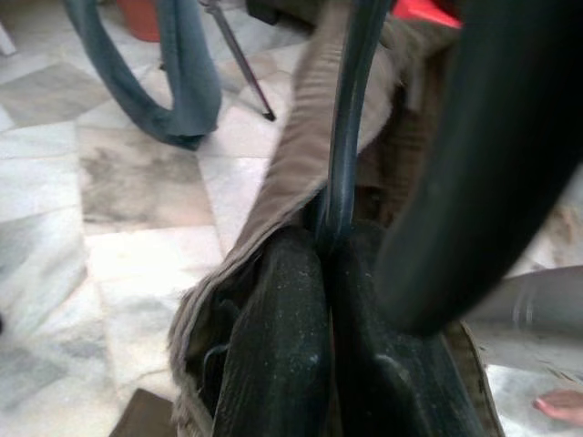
- How far back from the lens is pixel column 80, row 422 (inches)? No need to be exact. Don't use digits.
- twenty-seven inches
- Pixel column 399, row 263 vs pixel column 126, row 251: is the first one nearer the camera?
- yep
- Pick the nearer of pixel column 479, row 254 and pixel column 67, row 196.
- pixel column 479, row 254
- So how far is pixel column 443, row 216 from pixel column 126, row 251 (inches)? No need to be exact. Don't use digits.
- thirty-six inches
- Report the depth value at pixel column 443, row 216. In inches, please. No need to be exact. Don't use digits.
- three inches
